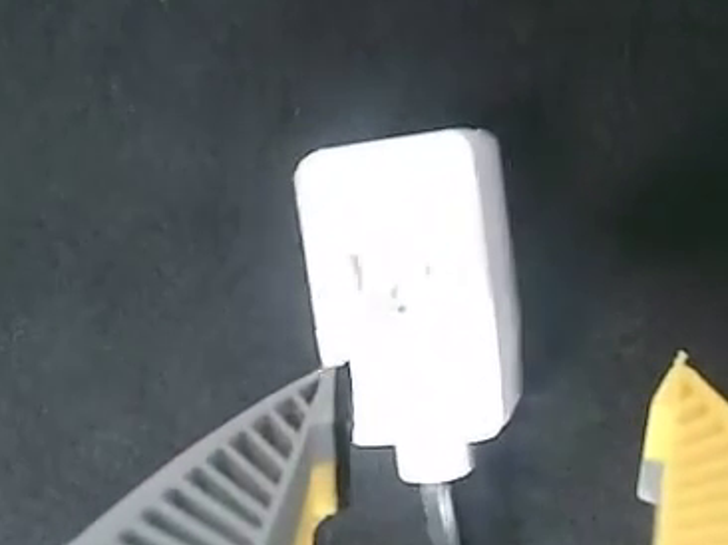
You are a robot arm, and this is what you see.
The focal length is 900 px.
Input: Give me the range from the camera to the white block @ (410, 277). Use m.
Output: Estimated at 0.146 meters.
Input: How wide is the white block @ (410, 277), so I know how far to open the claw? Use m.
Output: Approximately 0.034 meters.
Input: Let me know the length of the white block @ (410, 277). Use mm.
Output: Estimated 59 millimeters.
